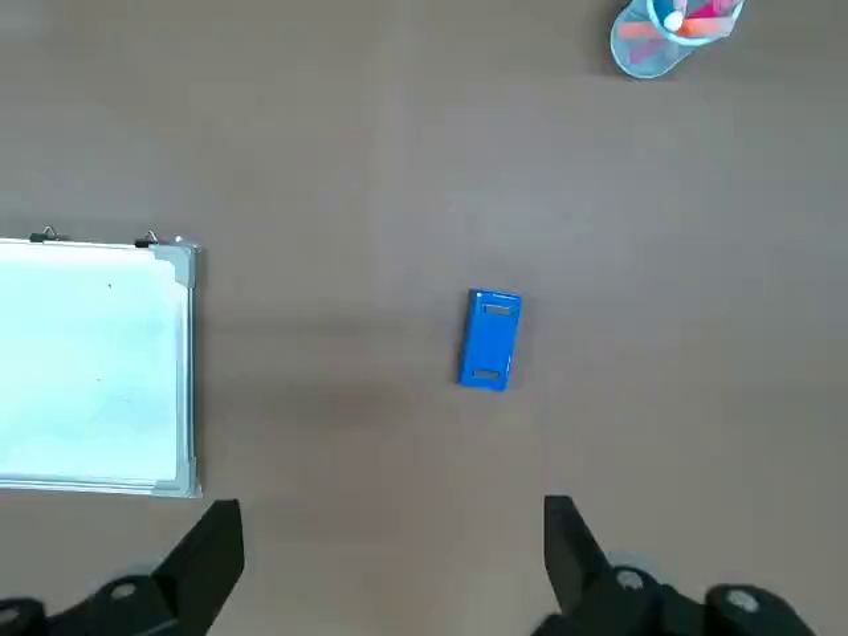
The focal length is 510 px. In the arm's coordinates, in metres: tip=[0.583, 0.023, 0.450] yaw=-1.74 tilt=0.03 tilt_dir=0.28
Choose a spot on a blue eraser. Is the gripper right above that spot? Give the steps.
Blue eraser: pixel (493, 310)
Going straight down, the gripper lands at: (424, 333)
Gap right in the image: about 0.075 m
Gap up in the image: about 0.028 m
Image right, in the arm's axes = (cos(yaw), sin(yaw)) = (cos(-1.74), sin(-1.74)) = (-0.168, -0.986)
Image up, in the arm's axes = (-sin(yaw), cos(yaw)) = (0.986, -0.168)
Move = gap right * image right + gap up * image up = 0.075 * (-0.168, -0.986) + 0.028 * (0.986, -0.168) = (0.015, -0.079) m
New position = tip + move = (0.583, 0.023) + (0.015, -0.079) = (0.598, -0.056) m
Length of the move = sqrt(0.015^2 + (-0.079)^2) = 0.080 m
Lined up (within 0.02 m)? 0.080 >= 0.02, so no
